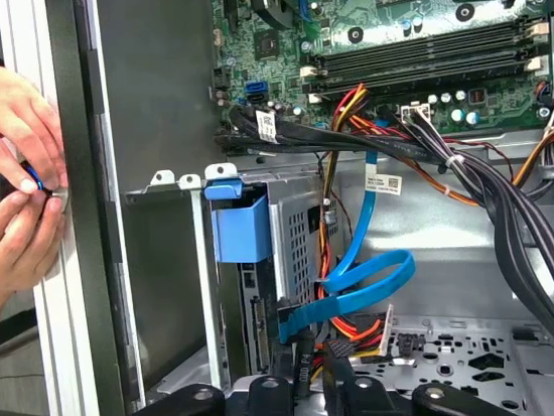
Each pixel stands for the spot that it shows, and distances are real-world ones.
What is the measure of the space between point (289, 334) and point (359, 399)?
4.9 centimetres

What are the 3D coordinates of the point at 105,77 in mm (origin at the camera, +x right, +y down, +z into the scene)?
(-89, -68, 207)

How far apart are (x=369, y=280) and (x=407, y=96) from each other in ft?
0.49

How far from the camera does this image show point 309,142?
0.25 meters

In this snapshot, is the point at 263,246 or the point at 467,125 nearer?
the point at 263,246

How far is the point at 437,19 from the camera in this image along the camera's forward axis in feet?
0.89

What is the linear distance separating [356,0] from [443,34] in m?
0.07

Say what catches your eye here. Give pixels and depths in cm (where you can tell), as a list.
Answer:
- black plug [308,359]: 15.2 cm
- open case [146,108]: 24.6 cm
- disk [254,320]: 20.0 cm
- blue wire [374,293]

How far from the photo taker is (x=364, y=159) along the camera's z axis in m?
0.32

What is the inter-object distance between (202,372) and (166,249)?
8.1 centimetres

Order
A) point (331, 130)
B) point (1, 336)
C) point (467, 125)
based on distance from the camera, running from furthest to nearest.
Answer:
point (1, 336) → point (467, 125) → point (331, 130)

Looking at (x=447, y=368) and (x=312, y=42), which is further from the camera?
(x=312, y=42)

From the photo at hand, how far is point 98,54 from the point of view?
0.647ft

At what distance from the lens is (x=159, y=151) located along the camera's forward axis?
256mm

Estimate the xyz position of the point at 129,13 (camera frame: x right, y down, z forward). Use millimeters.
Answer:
(-87, -115, 234)

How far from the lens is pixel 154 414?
101mm

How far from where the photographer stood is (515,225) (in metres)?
0.19

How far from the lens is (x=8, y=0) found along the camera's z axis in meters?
0.45
